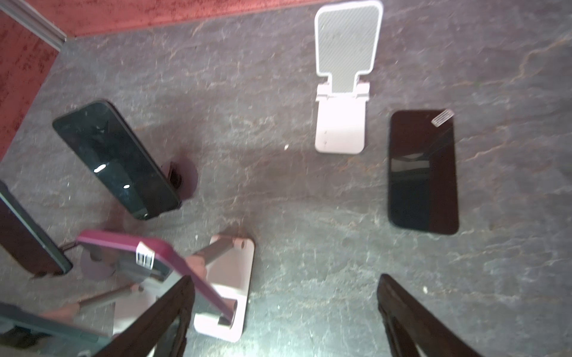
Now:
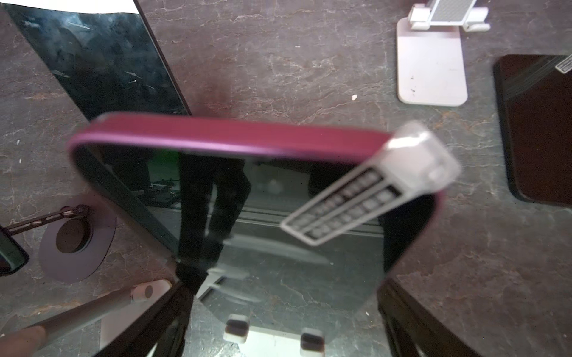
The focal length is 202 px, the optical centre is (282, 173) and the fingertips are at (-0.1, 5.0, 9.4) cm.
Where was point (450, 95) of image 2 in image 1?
[352, 146]
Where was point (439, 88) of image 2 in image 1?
[344, 140]
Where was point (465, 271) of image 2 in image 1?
[347, 279]
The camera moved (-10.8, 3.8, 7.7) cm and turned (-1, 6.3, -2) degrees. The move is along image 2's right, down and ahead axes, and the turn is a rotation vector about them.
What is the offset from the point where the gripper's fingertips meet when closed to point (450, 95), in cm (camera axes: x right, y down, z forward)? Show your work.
Same point in image 1: (352, 146)
Lens distortion: small
Without the rotation = (352, 146) rotated by (1, -6.3, 2) degrees = (329, 145)
Shift in x = 329 - 450 = -121 px
Pixels from centre = 329 - 282 = 47 px
Depth = (focal length * move right - pixels from centre * move ahead) / shift = (202 * (-10.8) - 47 * 7.7) / (-121) = (-2181.6 - 361.9) / (-121) = -2543.5 / (-121) = 21.0 cm
Right of the camera ~ 17.6 cm
Down from the camera ~ -7.5 cm
From the fingertips = (right, down, depth) - fingertips = (17.6, -7.5, 21.0) - (-0.1, 5.0, 9.4) = (17.7, -12.5, 11.6) cm
Between the fingers? no
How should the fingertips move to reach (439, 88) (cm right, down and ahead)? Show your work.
Same point in image 1: (344, 140)
Lens distortion: small
Without the rotation = (344, 140) rotated by (1, -6.3, 2) degrees = (322, 139)
Shift in x = 322 - 439 = -117 px
Pixels from centre = 322 - 282 = 40 px
Depth = (focal length * move right - pixels from centre * move ahead) / shift = (202 * (-10.8) - 40 * 7.7) / (-117) = (-2181.6 - 308) / (-117) = -2489.6 / (-117) = 21.3 cm
Right of the camera ~ 16.6 cm
Down from the camera ~ -8.4 cm
From the fingertips = (right, down, depth) - fingertips = (16.6, -8.4, 21.3) - (-0.1, 5.0, 9.4) = (16.7, -13.4, 11.9) cm
Between the fingers? no
